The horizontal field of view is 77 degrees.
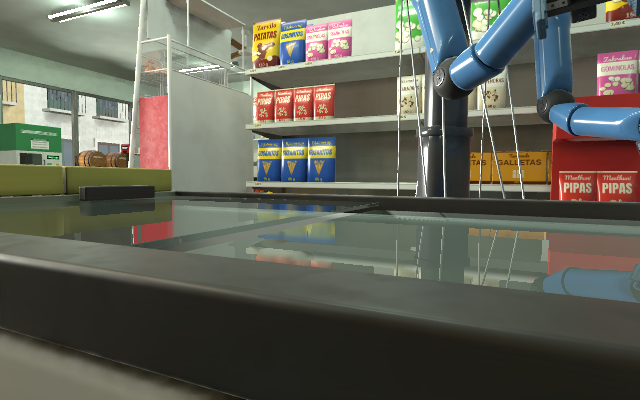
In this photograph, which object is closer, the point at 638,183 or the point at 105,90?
the point at 638,183

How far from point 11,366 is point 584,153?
5.592 ft

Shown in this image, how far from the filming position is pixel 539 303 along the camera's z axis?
0.113 m

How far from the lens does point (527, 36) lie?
75.1 centimetres

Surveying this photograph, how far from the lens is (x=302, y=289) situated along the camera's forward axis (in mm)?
125

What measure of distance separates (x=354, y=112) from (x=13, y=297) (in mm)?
2158

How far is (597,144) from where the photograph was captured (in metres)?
1.446

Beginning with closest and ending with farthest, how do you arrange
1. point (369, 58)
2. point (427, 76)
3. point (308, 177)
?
point (427, 76) → point (369, 58) → point (308, 177)

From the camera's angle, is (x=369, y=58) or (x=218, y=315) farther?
(x=369, y=58)

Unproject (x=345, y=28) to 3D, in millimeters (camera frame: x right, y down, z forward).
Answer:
(119, -798, 1885)

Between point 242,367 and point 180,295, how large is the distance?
1.23 inches

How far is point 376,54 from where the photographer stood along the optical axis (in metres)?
1.798

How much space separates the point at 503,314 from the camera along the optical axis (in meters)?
0.103

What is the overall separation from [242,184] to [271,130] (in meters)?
0.544

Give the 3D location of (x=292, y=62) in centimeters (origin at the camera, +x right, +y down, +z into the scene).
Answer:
(-13.6, -67.8, 199.7)

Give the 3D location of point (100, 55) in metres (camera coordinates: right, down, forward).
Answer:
(-3.532, -2.325, 6.517)

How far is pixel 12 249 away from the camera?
191 millimetres

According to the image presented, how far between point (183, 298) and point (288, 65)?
6.515ft

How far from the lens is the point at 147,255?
0.178m

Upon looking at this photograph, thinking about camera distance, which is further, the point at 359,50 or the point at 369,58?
the point at 359,50

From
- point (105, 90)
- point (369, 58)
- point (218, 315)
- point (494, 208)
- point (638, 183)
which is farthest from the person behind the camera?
point (105, 90)

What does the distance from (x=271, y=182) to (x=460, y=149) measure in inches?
41.29

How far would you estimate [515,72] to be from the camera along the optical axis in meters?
1.893
